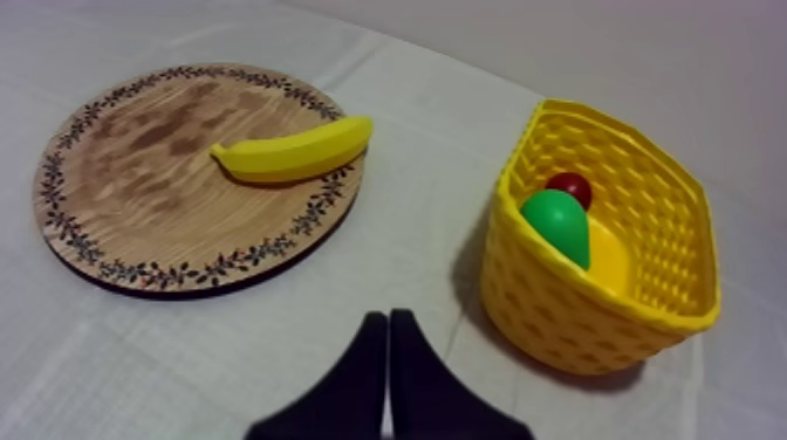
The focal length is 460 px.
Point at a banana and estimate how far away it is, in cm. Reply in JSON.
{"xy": [299, 151], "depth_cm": 34.3}
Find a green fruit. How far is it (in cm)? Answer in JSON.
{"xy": [558, 225], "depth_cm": 33.8}
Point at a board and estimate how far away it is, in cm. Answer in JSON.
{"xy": [141, 199], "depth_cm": 31.9}
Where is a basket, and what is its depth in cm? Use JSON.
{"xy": [656, 293], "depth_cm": 33.5}
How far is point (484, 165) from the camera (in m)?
0.452
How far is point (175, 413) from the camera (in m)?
0.223
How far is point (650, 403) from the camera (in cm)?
30.2
